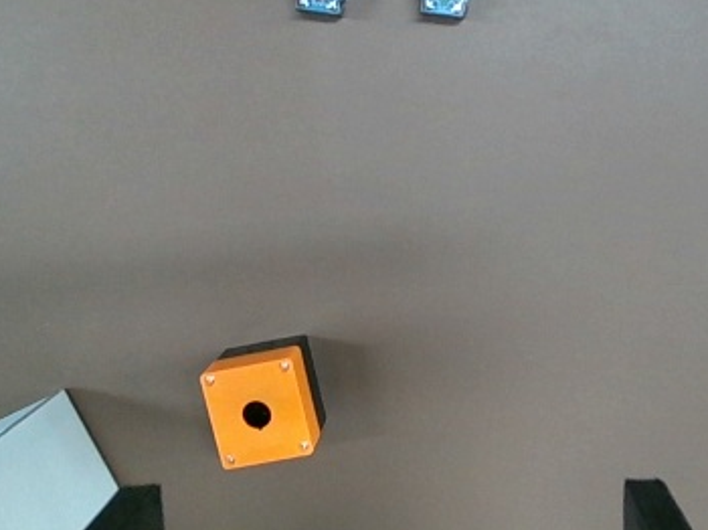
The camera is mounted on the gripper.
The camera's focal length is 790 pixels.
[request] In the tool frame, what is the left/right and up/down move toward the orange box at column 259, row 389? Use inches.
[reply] Move 4.8 inches left and 4.7 inches down.
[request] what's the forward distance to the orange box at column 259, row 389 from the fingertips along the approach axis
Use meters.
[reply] 0.406 meters.
